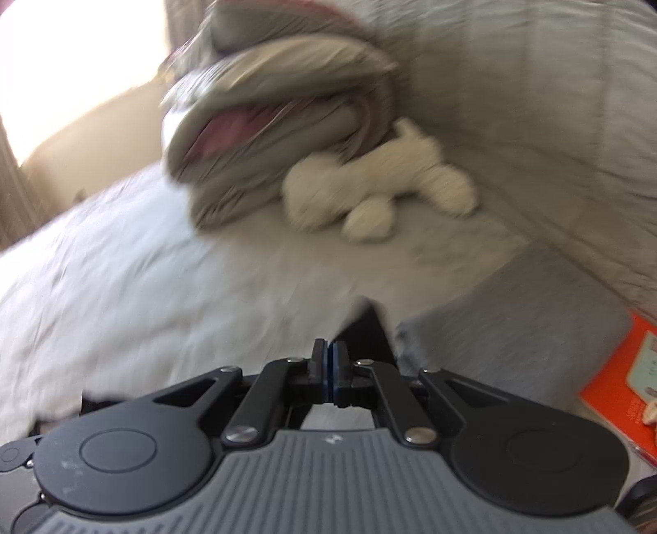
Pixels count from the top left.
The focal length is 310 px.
(1) Which of the two, the spot at <106, 187> or the spot at <375, 201>, is further from the camera?
Solution: the spot at <106, 187>
(2) What's the range from the camera to the spot at <220, 251>?
Solution: around 20.1 inches
(3) Relative to the camera, is the spot at <461, 302> farther off than the spot at <511, 371>? Reply YES or NO.
Solution: YES
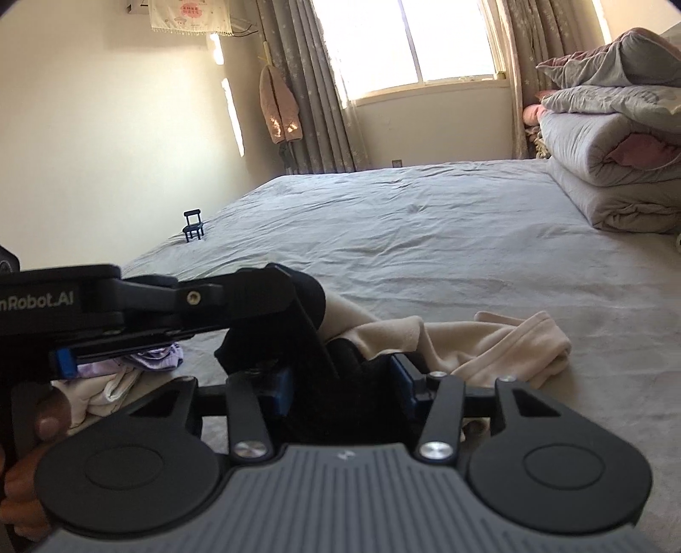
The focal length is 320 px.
(4) Which of the two, the spot at <301, 78> or the spot at <177, 151>, is further from the camera?
Solution: the spot at <301, 78>
(5) What's the range from the camera to the spot at <372, 181>?
Solution: around 51.6 inches
(6) Relative to the camera, is the spot at <454, 293> farther off than the spot at <345, 50>? Reply YES or NO.
Solution: NO
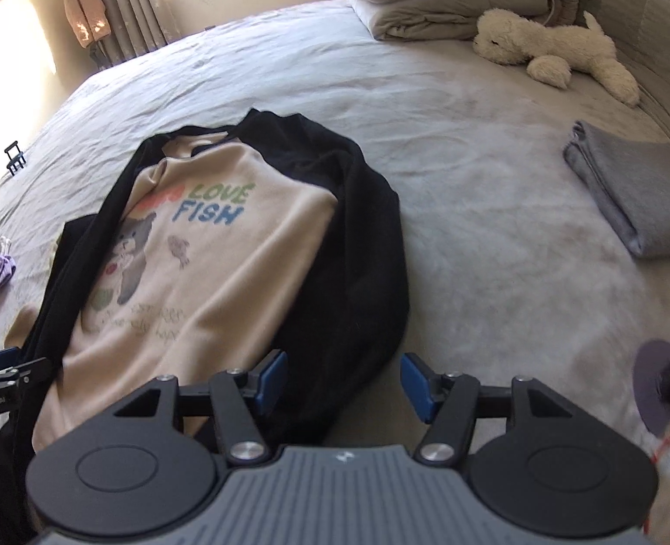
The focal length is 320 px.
(7) Which of the two, the spot at <131, 302> or the spot at <196, 36>, is further from the camera?
Solution: the spot at <196, 36>
(8) What's the range from the camera to the spot at <311, 282>?
Solution: around 8.9 inches
(9) Relative to the camera, is the spot at <345, 451> farther off than the spot at <164, 73>? Reply YES or NO.
Solution: NO
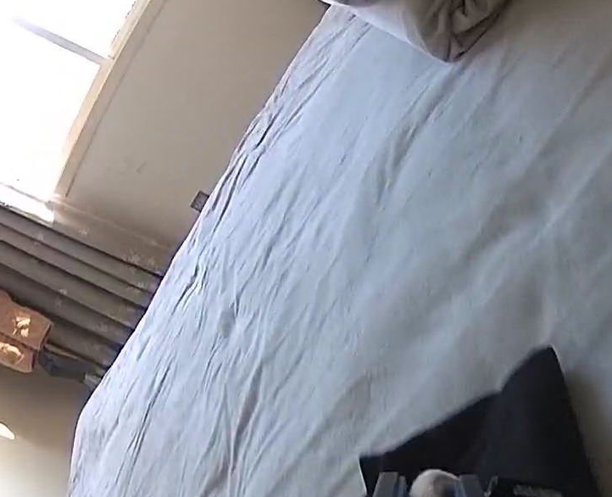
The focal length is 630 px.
(10) Which of the two, the spot at <314, 174> or the spot at <442, 321>, is further from the camera?
Solution: the spot at <314, 174>
(11) What's the range from the camera to the spot at <99, 95>?
Solution: around 95.1 inches
(12) Relative to the camera, is the spot at <551, 354> farther off than the spot at <556, 211>? Reply YES or NO.
Solution: NO
